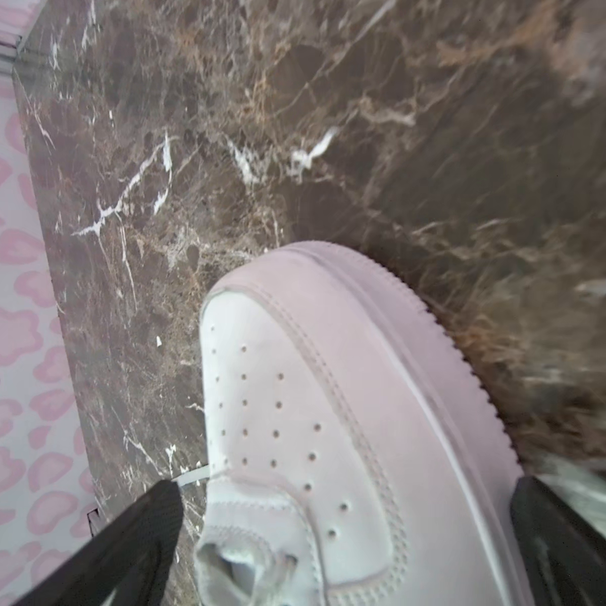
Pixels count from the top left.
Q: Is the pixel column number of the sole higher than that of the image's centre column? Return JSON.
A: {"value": "yes"}
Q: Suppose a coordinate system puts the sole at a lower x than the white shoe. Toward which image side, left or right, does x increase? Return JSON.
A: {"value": "left"}
